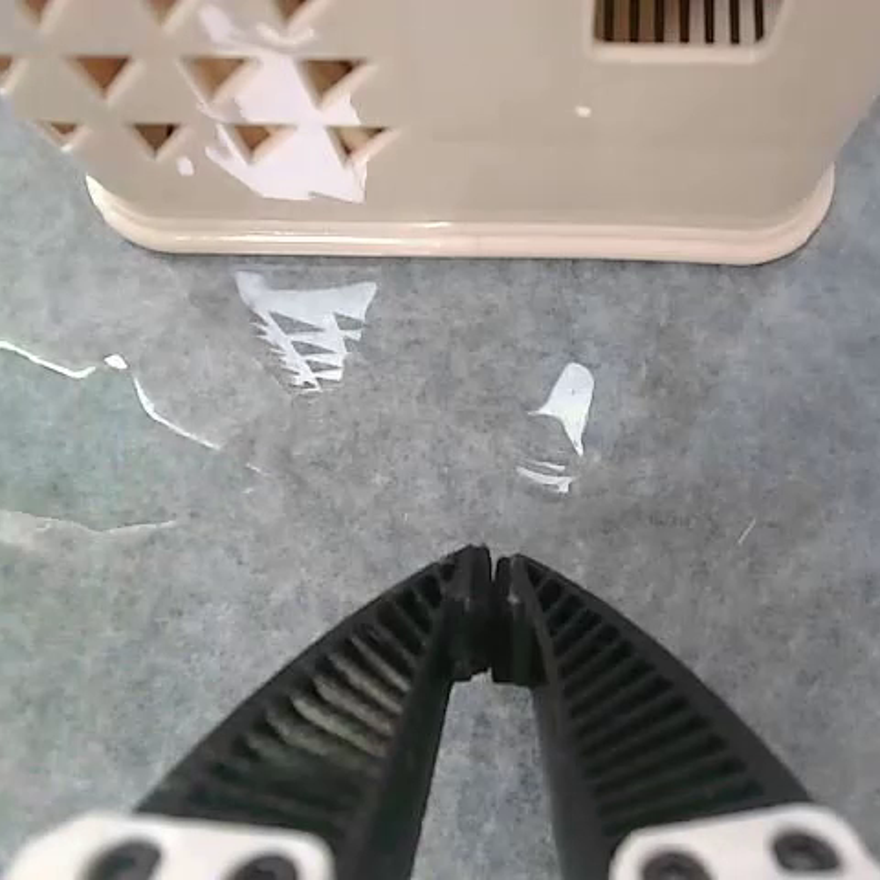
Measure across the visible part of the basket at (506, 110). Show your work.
Real size ≈ 13.0 cm
Opposite edges: (44, 132), (851, 132)
Apparent size = 851 - 44 = 807 px
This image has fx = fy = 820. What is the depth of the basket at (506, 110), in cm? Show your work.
Depth = focal length × real size / apparent size = 820 × 13.0 / 807 = 13.2 cm
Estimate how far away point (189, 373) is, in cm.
16.5
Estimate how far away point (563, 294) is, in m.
0.17
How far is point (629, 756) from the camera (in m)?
0.09
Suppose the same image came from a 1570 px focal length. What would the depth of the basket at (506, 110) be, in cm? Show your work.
Depth = focal length × real size / apparent size = 1570 × 13.0 / 807 = 25.3 cm
